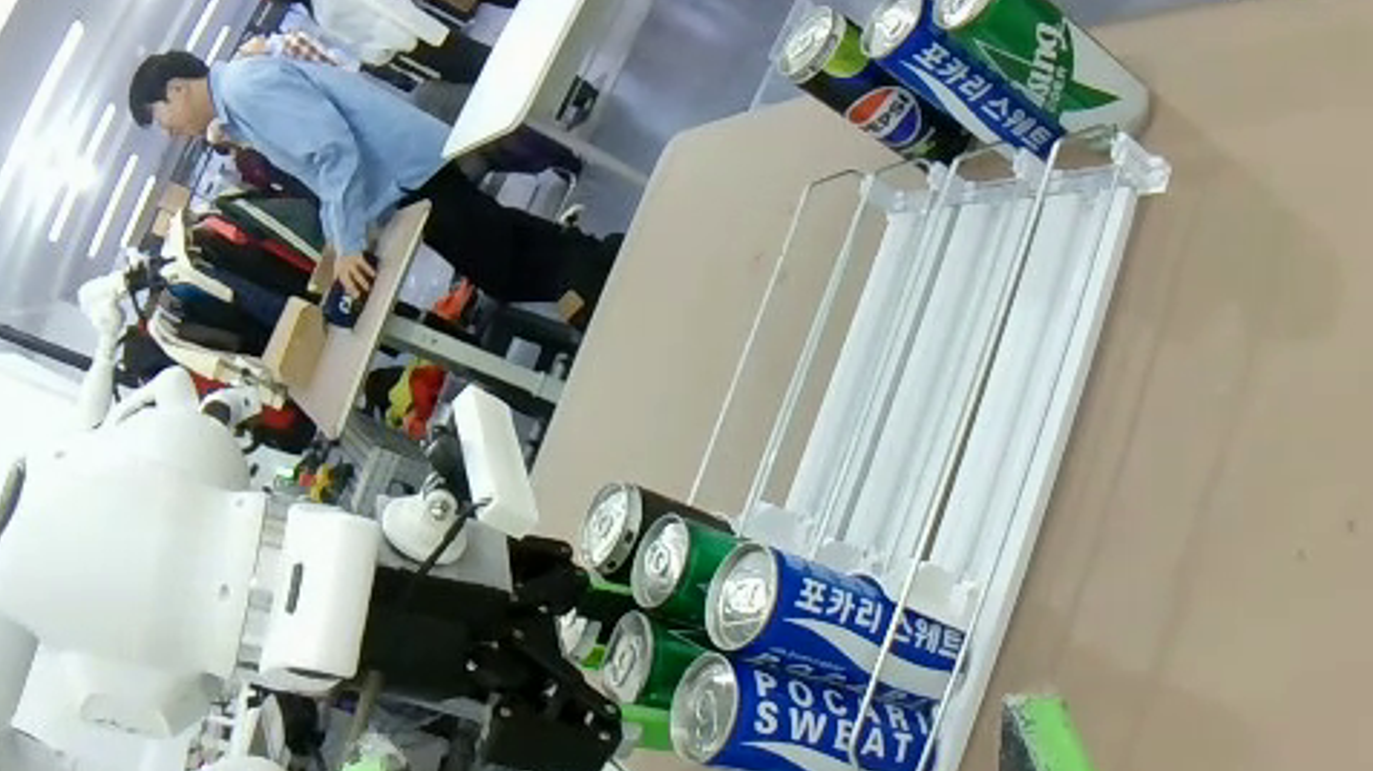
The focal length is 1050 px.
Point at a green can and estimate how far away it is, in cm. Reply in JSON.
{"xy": [677, 556], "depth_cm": 53.0}
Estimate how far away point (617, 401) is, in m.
0.996
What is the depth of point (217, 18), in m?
3.967
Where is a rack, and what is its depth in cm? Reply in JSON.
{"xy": [908, 467], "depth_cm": 62.2}
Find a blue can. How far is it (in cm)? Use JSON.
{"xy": [902, 38], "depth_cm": 55.4}
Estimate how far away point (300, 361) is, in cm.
263.4
